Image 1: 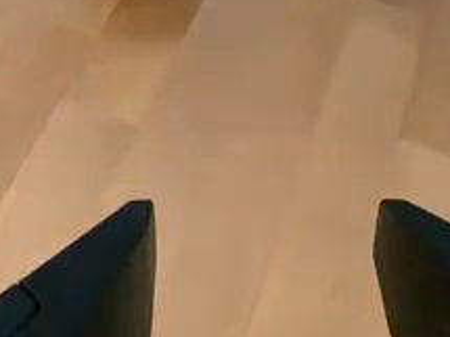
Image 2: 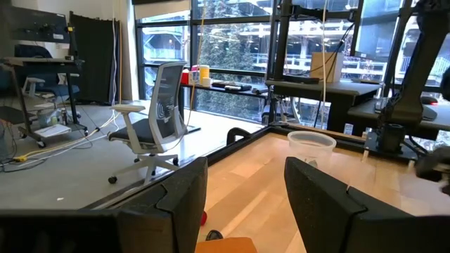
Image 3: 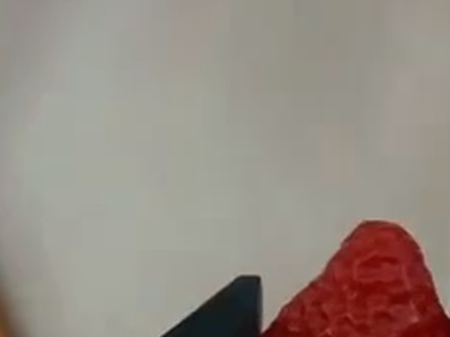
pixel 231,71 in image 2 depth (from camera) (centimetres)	361
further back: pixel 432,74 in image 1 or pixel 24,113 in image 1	pixel 432,74 in image 1
